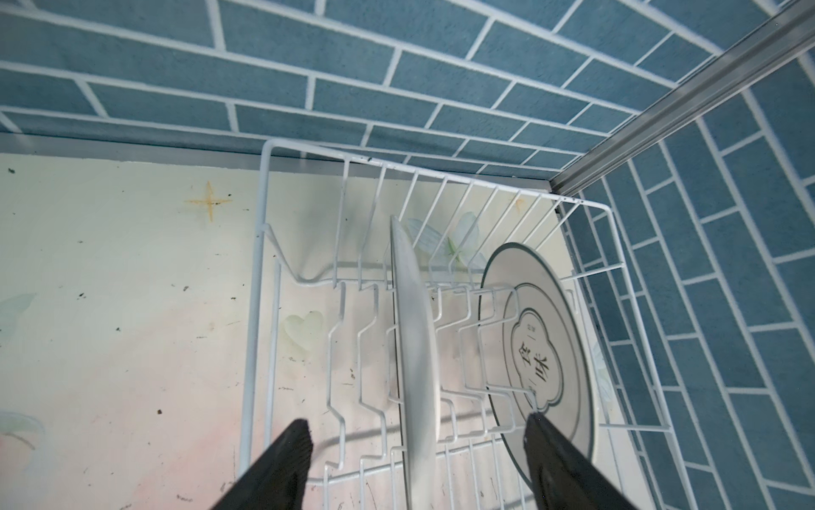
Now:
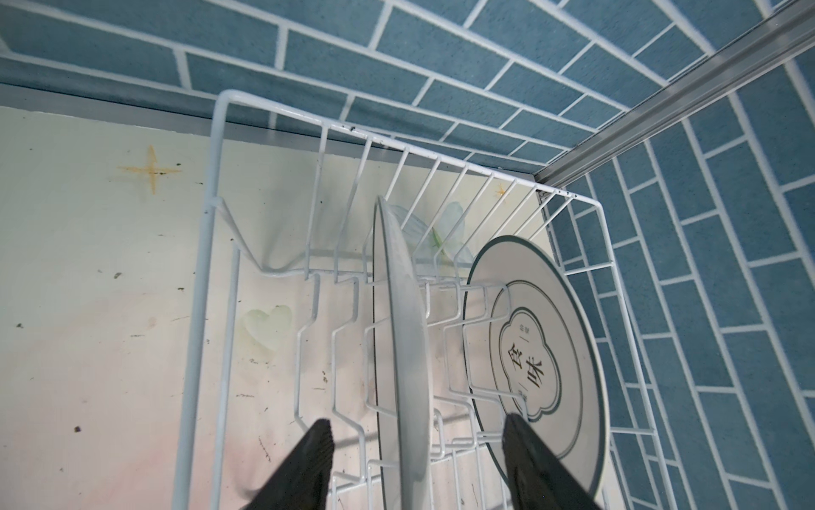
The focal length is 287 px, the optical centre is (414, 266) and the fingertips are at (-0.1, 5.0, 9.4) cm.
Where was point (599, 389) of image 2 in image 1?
[588, 379]
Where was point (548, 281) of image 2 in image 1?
[548, 283]
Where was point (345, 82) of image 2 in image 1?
[364, 114]
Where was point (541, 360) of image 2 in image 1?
[546, 356]
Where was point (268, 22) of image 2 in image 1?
[299, 74]
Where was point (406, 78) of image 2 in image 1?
[418, 106]
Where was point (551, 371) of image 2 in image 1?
[554, 366]
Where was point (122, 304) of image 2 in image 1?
[189, 312]
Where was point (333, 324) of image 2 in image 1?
[358, 326]
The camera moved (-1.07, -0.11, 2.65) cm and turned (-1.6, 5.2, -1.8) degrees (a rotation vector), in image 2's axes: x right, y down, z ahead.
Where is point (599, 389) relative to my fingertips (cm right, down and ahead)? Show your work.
In image 1: (588, 379)
Lens distortion: small
Corrected for the turn = (588, 379) rotated by (1.6, -5.2, 1.8) degrees = (549, 369)
Disparity in x = 549 - 599 = -50 px
Pixels from centre = 549 - 414 = 135 px
Depth = (focal length * move right - pixels from centre * move ahead) / disparity = (287 * (-1.07) - 135 * 2.65) / (-50) = (-307.09 - 357.75) / (-50) = -664.84 / (-50) = 13.3 cm
Right of the camera ≈ 8.6 cm
Down from the camera ≈ 5.3 cm
From the fingertips = (right, down, depth) - fingertips = (8.6, 5.3, 13.3) - (-0.1, 5.0, 9.4) = (8.7, 0.3, 3.9) cm
Between the fingers? no
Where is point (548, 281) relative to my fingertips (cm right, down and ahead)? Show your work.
In image 1: (548, 283)
Lens distortion: small
Corrected for the turn = (548, 283) rotated by (1.6, -5.2, 1.8) degrees = (517, 278)
Disparity in x = 517 - 548 = -31 px
Pixels from centre = 517 - 414 = 103 px
Depth = (focal length * move right - pixels from centre * move ahead) / disparity = (287 * (-1.07) - 103 * 2.65) / (-31) = (-307.09 - 272.95) / (-31) = -580.04 / (-31) = 18.7 cm
Right of the camera = (x - centre x) * depth / focal length = (548 - 414) * 18.7 / 287 = 8.7 cm
Down from the camera = (y - centre y) * depth / focal length = (281 - 266) * 18.7 / 287 = 1.0 cm
From the fingertips = (right, down, depth) - fingertips = (8.7, 1.0, 18.7) - (-0.1, 5.0, 9.4) = (8.8, -4.0, 9.3) cm
Between the fingers? no
